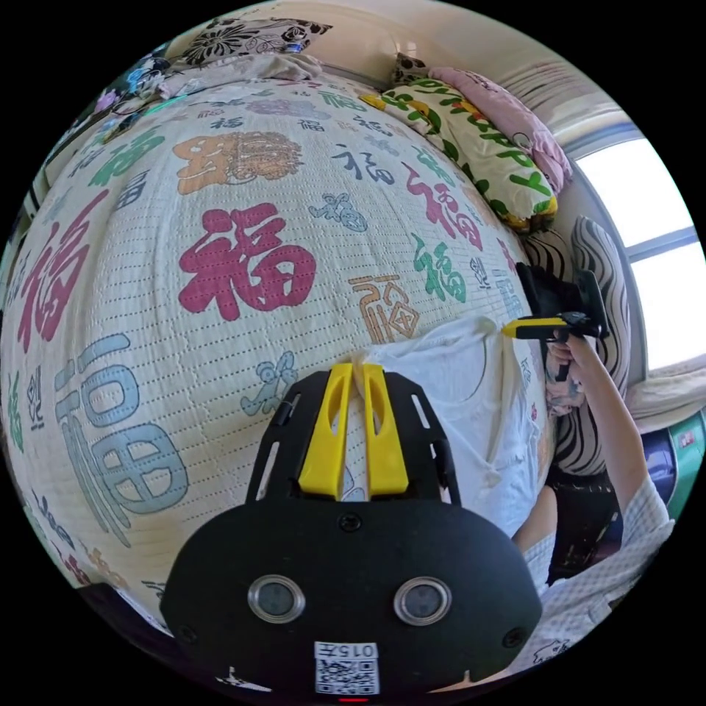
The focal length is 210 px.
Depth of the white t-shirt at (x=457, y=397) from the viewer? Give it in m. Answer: Roughly 0.267 m from the viewpoint.
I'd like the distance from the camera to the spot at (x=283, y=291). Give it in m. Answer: The spot at (x=283, y=291) sits about 0.182 m away.
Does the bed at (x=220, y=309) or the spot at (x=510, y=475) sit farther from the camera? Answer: The spot at (x=510, y=475) is farther.
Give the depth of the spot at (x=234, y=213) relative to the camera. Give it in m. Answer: It's roughly 0.167 m from the lens.
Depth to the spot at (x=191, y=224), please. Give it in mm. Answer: Its depth is about 143 mm.
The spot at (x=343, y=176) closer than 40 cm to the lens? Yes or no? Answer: yes
